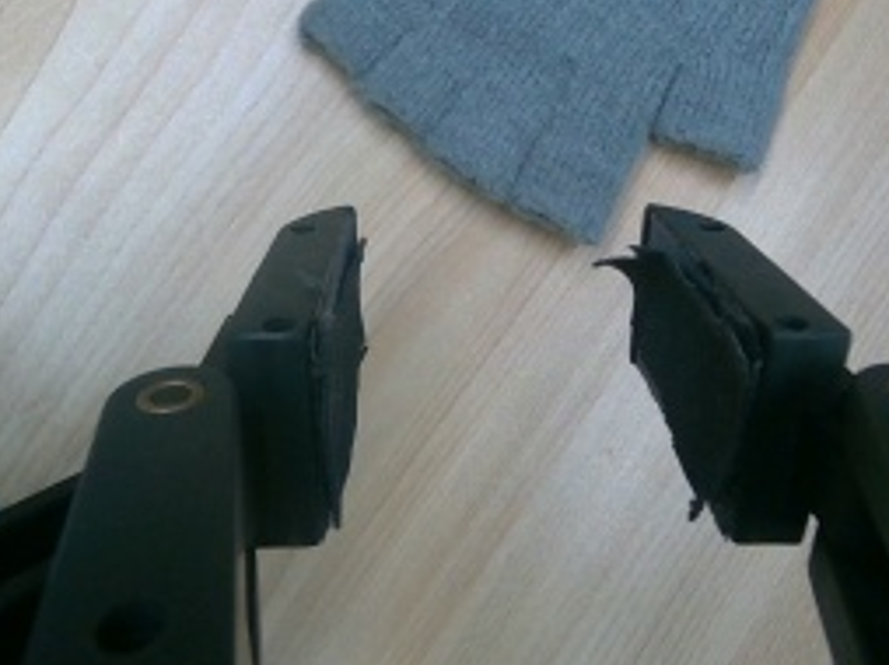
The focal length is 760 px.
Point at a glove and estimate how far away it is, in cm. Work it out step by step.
Pixel: (568, 15)
Edge pixels: (327, 52), (792, 52)
Size in pixels = 792 - 327 = 465 px
True size: about 12.0 cm
Distance from the camera = focal length * true size / size in pixels = 760 * 12.0 / 465 = 19.6 cm
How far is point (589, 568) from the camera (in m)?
0.177
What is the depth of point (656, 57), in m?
0.193
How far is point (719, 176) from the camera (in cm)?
19.6
